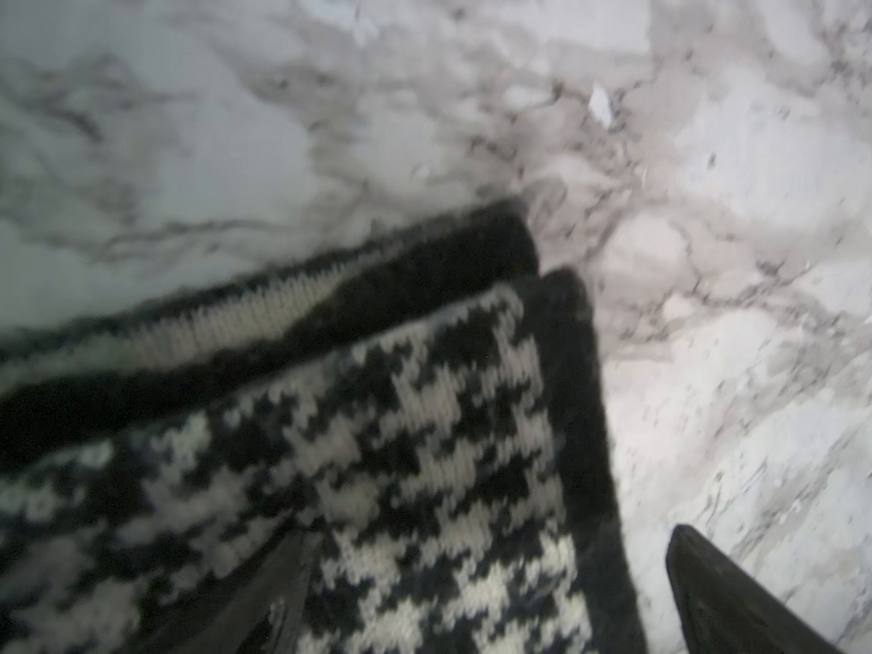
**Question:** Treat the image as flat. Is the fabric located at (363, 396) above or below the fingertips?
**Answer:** above

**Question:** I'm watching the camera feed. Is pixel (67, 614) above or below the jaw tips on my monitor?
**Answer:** below

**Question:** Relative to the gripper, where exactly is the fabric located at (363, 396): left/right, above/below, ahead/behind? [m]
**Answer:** 0.031 meters to the left, 0.030 meters up, 0.018 meters forward

